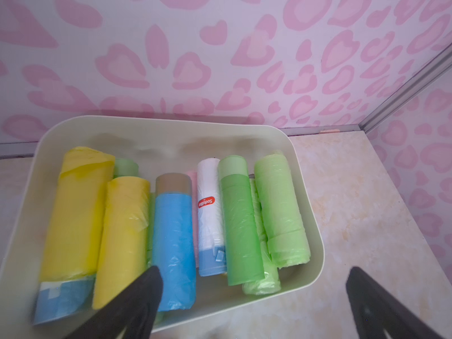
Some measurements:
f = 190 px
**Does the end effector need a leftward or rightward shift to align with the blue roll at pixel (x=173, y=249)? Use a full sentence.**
Relative to the gripper, the blue roll at pixel (x=173, y=249) is on the left.

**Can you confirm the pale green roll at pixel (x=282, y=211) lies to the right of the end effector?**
Yes

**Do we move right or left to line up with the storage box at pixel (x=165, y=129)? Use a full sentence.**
Compared with the jaws, the storage box at pixel (x=165, y=129) is off to the left.

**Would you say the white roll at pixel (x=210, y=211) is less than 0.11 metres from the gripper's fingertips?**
No

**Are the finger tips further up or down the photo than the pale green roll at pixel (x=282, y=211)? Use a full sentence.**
The finger tips are further down in the photo.

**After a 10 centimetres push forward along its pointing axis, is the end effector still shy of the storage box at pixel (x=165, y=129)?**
Yes

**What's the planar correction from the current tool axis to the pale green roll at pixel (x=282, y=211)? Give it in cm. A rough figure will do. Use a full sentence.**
In the gripper frame, pointing the fingers straight at the pale green roll at pixel (x=282, y=211) calls for a shift of 4 centimetres to the right and 6 centimetres down.

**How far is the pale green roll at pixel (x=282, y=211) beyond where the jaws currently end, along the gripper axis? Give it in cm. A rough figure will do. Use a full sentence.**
The gripper's remaining advance to be level with the pale green roll at pixel (x=282, y=211) is 13 centimetres.

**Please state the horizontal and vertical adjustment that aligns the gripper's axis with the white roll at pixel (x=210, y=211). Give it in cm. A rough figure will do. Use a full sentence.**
The in-plane displacement from the gripper axis to the white roll at pixel (x=210, y=211) amounts to 6 centimetres to the left and 7 centimetres down.

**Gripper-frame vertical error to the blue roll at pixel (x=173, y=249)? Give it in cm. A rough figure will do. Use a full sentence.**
In the end effector's frame, the vertical correction needed to align with the blue roll at pixel (x=173, y=249) is 9 centimetres down.

